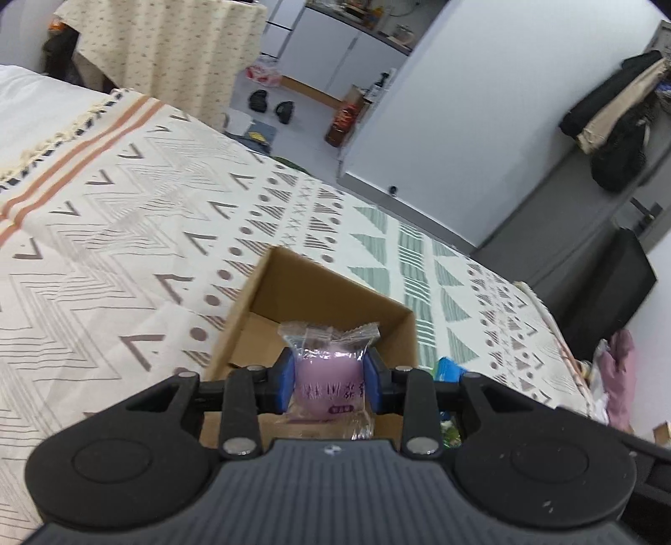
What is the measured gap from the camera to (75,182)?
1.034 feet

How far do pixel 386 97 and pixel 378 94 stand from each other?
19.3 centimetres

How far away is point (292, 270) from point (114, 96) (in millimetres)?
516

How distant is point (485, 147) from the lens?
132.1cm

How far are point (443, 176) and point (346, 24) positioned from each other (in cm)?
155.5

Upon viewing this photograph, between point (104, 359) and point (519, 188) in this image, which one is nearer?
point (104, 359)

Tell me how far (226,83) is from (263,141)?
84.2 centimetres

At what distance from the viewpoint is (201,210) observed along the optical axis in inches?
15.85

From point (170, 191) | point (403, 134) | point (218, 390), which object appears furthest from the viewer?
point (403, 134)

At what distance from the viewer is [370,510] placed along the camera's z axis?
0.138ft

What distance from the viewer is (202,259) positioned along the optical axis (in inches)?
13.79

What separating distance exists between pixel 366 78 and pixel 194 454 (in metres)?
2.687

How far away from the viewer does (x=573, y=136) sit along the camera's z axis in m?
1.010

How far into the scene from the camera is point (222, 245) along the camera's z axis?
1.254 feet

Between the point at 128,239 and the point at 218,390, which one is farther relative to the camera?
the point at 128,239

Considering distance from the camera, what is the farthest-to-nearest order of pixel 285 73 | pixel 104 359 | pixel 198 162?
1. pixel 285 73
2. pixel 198 162
3. pixel 104 359

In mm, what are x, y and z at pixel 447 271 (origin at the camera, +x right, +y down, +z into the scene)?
(229, -15, 583)

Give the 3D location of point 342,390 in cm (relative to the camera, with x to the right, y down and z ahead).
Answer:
(0.5, 4.8, 12.9)

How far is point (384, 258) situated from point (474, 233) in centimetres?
141.7

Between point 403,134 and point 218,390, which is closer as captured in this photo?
point 218,390

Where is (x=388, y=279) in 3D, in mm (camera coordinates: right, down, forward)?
(90, 1, 487)

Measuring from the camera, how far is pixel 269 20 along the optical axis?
217.1 centimetres

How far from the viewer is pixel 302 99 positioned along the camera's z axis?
216.1 centimetres
